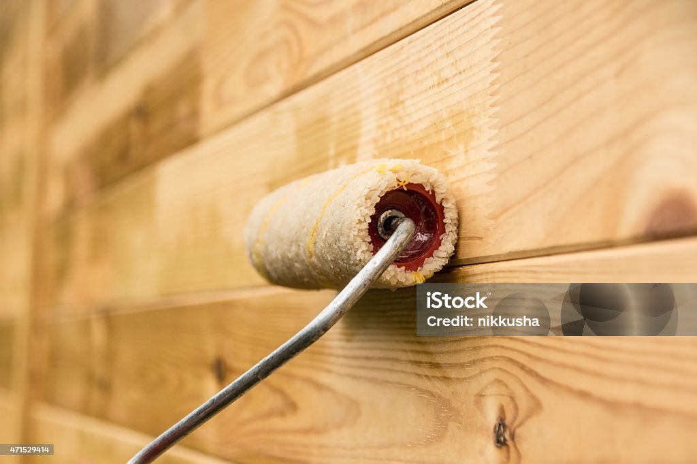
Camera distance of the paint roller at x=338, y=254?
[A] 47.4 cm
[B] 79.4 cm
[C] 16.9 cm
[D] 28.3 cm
A

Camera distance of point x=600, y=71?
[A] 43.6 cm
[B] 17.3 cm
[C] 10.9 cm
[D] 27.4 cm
A

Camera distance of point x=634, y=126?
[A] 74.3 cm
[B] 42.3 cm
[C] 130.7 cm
B

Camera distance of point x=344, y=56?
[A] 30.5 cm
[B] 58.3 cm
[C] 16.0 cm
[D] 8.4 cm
B

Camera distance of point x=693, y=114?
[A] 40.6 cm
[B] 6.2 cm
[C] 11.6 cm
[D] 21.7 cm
A

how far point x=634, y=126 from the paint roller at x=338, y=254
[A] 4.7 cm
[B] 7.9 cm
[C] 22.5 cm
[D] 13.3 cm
D

